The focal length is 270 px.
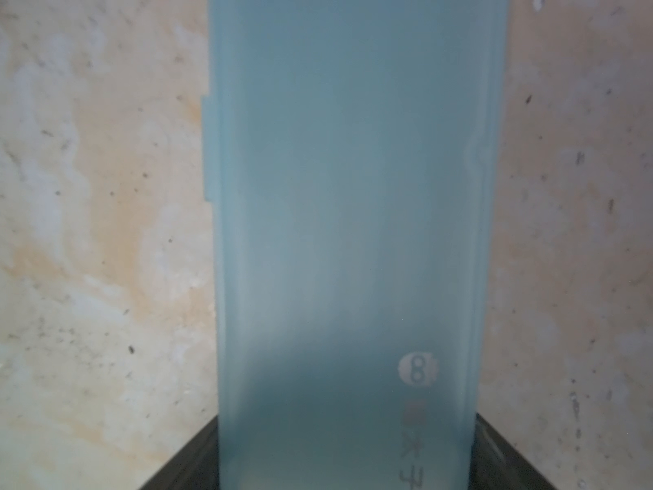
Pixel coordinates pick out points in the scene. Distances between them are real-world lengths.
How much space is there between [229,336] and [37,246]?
6.8 centimetres

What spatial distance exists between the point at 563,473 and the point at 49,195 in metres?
0.197

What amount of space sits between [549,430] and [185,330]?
13.2 cm

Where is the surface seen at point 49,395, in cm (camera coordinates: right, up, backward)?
(-9.5, -4.8, -10.1)

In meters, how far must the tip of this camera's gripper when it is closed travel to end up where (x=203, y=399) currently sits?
0.051

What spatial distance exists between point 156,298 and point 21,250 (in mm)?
44

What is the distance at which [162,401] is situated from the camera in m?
0.097

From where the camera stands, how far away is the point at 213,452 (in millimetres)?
76

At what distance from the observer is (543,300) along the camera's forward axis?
0.287 ft

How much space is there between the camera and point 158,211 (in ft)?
0.306

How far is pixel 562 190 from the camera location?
8.6 centimetres

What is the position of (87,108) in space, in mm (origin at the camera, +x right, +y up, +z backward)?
(-73, 39, -92)

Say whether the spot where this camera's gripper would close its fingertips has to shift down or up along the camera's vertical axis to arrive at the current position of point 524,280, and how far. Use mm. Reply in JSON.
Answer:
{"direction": "up", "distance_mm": 43}

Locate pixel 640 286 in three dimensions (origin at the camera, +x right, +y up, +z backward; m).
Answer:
(0.107, -0.013, -0.085)

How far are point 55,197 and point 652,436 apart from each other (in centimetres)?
21.8

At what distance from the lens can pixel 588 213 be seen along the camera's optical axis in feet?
0.279

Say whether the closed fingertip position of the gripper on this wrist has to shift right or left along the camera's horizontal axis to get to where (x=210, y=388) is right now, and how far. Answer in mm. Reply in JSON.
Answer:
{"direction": "left", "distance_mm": 48}

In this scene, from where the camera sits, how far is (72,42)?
0.092 metres

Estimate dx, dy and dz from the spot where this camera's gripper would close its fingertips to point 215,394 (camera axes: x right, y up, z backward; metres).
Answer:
(-0.046, 0.007, -0.003)

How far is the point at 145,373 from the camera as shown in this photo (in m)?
0.097

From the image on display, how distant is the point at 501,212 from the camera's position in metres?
0.087

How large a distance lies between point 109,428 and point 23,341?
0.039 metres
